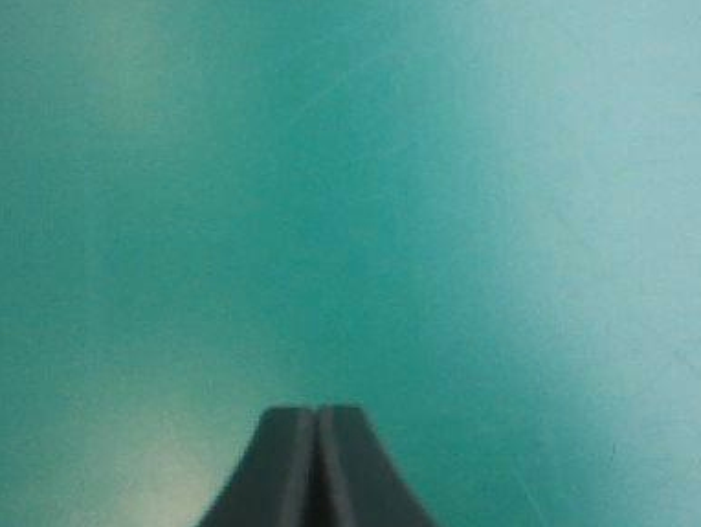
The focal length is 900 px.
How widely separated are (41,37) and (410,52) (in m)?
0.17

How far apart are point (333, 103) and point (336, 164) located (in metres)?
0.03

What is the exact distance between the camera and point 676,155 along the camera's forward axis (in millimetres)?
341

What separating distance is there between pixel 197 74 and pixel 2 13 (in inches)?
4.10

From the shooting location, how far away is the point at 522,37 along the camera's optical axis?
0.36 m

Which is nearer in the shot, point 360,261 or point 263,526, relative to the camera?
point 263,526

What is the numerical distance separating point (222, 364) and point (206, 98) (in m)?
0.11

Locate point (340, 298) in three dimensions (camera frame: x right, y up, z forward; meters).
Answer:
(-0.004, -0.014, 0.360)

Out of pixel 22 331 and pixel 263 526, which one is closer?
pixel 263 526

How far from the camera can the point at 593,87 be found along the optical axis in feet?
1.15

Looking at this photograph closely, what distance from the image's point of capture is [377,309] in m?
0.36

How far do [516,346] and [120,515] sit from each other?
172mm

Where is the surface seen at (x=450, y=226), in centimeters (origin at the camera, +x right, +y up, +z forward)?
(3.9, 1.4, 35.5)

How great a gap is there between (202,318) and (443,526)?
124mm

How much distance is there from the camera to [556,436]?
33.7 cm

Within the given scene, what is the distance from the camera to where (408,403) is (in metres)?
0.35

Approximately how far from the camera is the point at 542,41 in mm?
357

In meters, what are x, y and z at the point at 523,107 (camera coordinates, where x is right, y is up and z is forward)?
(0.067, 0.061, 0.355)

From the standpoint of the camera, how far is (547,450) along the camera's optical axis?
337mm

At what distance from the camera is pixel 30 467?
378mm
